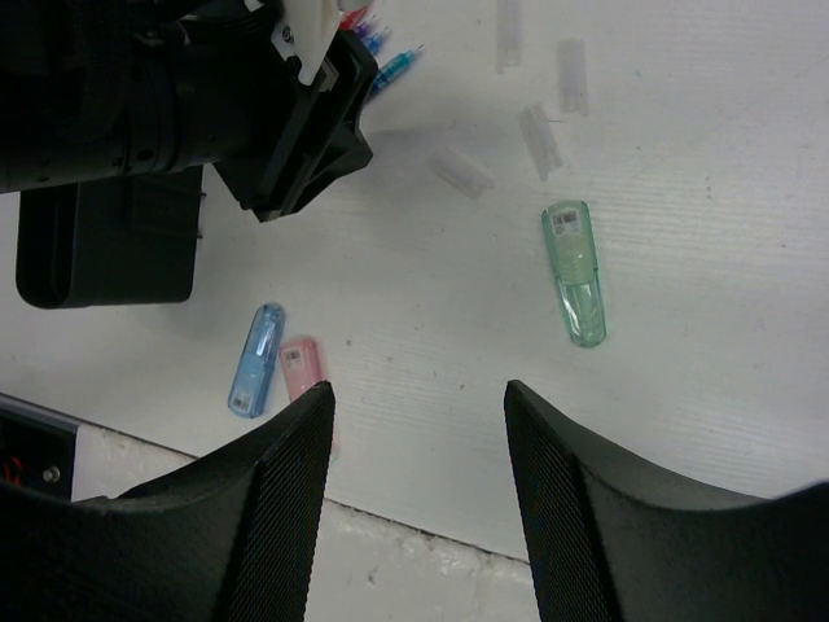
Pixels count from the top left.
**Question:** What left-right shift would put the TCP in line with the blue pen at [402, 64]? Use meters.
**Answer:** That's 0.014 meters to the left.

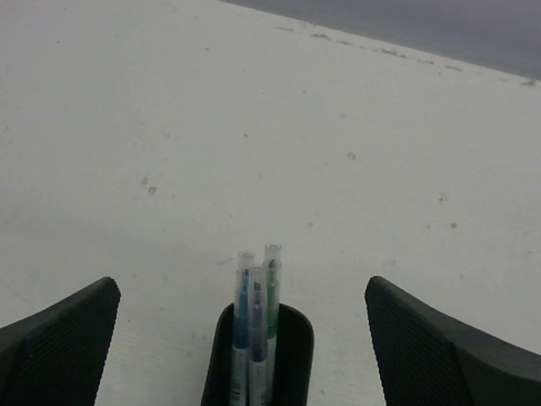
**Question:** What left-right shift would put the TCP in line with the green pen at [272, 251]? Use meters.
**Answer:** That's 0.018 meters to the right.

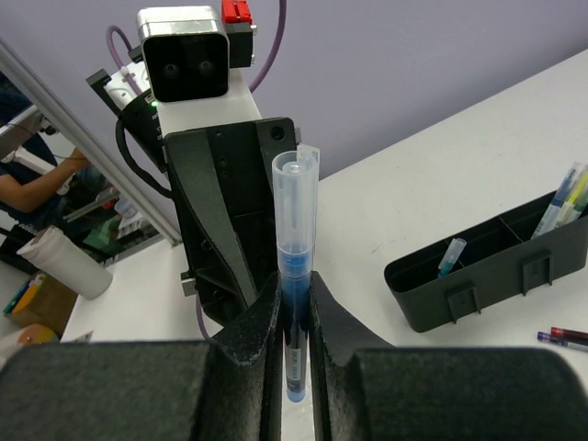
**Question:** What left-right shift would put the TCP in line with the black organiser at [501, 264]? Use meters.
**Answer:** That's 0.228 meters to the right.

